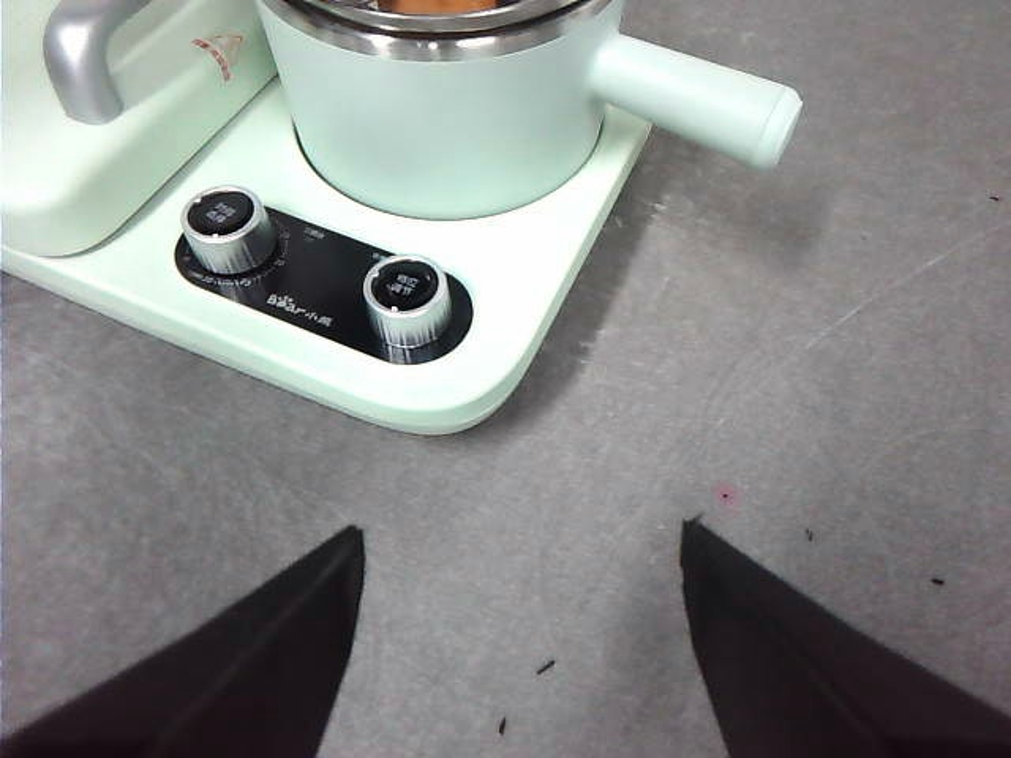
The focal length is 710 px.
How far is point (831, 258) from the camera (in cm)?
38.9
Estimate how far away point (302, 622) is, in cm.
9.5
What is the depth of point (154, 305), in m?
0.294
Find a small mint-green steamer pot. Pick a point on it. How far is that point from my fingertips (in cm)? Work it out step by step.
Where the fingertips would meet: pixel (523, 547), depth: about 12.3 cm
Small mint-green steamer pot: pixel (433, 117), depth: about 27.6 cm
Forward = object depth - fingertip depth = 27.6 - 12.3 = 15.3 cm
Right of the fingertips: about -3.4 cm
Down from the fingertips: about -13.0 cm
Straight-line distance = sqrt(forward^2 + right^2 + down^2) = sqrt(15.3^2 + (-3.4)^2 + (-13.0)^2) = 20.4 cm
